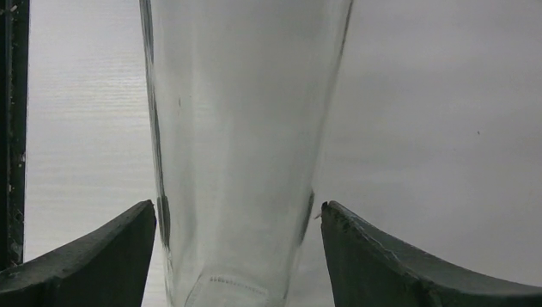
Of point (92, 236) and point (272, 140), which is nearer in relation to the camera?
point (92, 236)

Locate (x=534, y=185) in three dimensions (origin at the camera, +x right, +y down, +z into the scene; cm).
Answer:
(19.0, 2.3, 28.1)

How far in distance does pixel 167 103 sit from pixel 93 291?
196 mm

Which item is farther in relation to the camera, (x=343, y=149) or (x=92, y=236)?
(x=343, y=149)

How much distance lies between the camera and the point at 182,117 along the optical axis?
263 millimetres

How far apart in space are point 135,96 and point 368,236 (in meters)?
0.210

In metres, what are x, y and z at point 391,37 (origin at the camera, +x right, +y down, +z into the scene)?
(0.088, -0.085, 0.283)

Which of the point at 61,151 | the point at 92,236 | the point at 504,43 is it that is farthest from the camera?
the point at 504,43

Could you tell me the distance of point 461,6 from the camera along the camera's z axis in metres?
0.291

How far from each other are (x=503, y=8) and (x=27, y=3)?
0.353 metres

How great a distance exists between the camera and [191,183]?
259 millimetres

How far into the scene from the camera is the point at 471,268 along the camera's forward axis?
0.271 meters

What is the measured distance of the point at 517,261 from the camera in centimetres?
27.4

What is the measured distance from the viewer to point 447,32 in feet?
0.945

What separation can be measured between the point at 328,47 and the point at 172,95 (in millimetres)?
119

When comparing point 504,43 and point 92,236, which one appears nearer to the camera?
point 92,236

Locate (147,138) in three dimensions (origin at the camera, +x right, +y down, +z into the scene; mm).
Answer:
(-88, -11, 259)

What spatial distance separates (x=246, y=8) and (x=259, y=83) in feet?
0.187

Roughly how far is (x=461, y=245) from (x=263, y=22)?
21.4cm

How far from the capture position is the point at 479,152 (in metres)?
0.280

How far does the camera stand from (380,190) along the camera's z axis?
27.0 centimetres

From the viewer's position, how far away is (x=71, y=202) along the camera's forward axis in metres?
0.249

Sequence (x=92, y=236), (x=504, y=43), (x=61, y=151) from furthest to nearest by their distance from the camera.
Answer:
(x=504, y=43)
(x=61, y=151)
(x=92, y=236)
